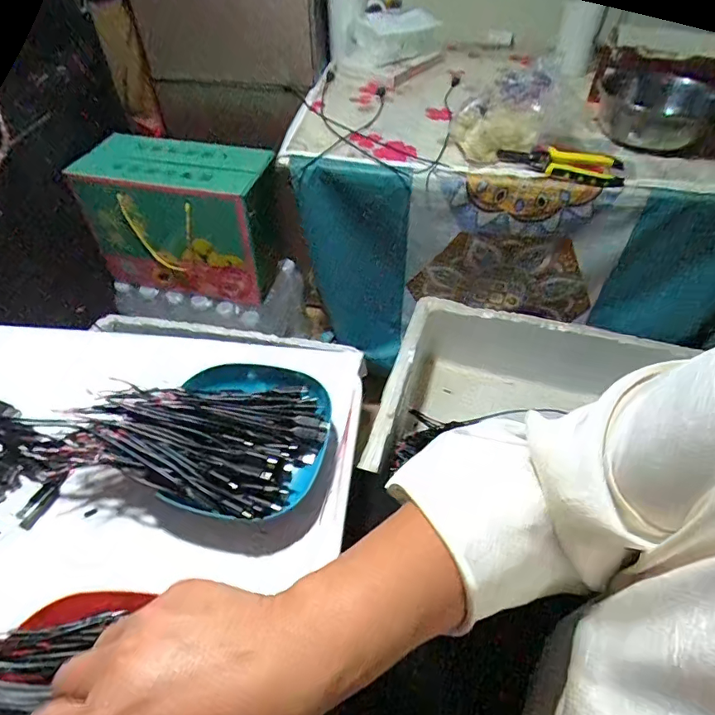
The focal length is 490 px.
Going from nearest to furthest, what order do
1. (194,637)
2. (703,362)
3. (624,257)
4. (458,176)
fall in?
(194,637) < (703,362) < (458,176) < (624,257)

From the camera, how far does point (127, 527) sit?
377 millimetres

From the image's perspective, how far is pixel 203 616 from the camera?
225mm

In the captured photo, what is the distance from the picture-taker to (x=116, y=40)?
0.865 m

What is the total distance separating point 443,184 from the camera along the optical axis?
69.3 cm

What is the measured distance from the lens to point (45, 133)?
2.677 ft

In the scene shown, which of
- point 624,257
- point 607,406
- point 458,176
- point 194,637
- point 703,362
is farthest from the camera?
point 624,257

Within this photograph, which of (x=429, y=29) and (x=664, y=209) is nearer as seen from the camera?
(x=664, y=209)

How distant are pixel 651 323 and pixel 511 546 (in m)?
0.758

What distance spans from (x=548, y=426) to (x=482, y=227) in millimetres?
482

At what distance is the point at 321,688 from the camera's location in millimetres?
211

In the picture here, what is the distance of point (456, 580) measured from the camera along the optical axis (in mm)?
255

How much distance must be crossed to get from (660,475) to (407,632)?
15.5 cm

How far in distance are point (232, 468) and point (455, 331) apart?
1.998ft

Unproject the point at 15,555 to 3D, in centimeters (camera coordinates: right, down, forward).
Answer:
(-25.1, 14.5, 36.2)

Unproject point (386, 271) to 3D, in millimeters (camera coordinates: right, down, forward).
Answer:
(50, -145, 833)

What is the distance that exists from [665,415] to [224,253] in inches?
29.55

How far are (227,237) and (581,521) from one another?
0.721 meters

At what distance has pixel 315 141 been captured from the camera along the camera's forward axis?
0.739m

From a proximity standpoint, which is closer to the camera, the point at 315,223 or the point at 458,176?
the point at 458,176

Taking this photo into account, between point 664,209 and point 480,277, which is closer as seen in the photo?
point 664,209

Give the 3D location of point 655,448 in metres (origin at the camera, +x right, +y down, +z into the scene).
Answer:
(0.156, 0.048, 0.259)

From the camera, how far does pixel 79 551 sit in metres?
0.366
